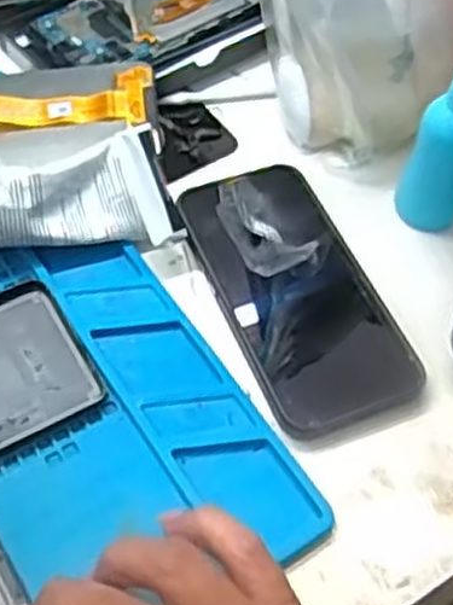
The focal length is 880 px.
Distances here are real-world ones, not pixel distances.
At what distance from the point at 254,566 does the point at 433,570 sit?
0.10 meters

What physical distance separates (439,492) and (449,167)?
0.525ft

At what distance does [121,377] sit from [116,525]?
68 mm

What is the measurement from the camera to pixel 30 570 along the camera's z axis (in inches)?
14.26

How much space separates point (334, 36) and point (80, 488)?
0.820 feet

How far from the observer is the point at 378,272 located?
45.5 centimetres

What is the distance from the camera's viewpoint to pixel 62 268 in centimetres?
44.8

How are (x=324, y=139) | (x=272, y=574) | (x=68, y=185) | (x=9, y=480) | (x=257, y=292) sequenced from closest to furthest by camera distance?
(x=272, y=574)
(x=9, y=480)
(x=68, y=185)
(x=324, y=139)
(x=257, y=292)

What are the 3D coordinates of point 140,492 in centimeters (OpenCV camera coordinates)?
(-3.7, 8.0, 38.6)

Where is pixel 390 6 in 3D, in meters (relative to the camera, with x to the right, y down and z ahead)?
(0.082, -0.148, 0.432)

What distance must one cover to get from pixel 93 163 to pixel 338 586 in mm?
229

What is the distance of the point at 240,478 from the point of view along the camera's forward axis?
0.40 meters

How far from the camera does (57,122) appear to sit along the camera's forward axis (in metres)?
0.47

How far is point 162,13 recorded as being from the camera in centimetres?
54.3

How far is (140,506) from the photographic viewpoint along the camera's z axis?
1.256 ft

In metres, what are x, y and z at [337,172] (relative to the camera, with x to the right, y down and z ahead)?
(0.063, -0.075, 0.501)

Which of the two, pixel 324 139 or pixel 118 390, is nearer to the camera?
pixel 118 390

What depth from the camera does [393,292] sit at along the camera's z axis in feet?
1.47

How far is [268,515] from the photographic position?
38.8cm

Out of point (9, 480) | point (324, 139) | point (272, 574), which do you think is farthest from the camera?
point (324, 139)

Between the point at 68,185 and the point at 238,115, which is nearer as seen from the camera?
the point at 68,185

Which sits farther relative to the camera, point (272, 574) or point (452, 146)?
point (452, 146)

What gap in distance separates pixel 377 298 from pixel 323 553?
0.13 metres
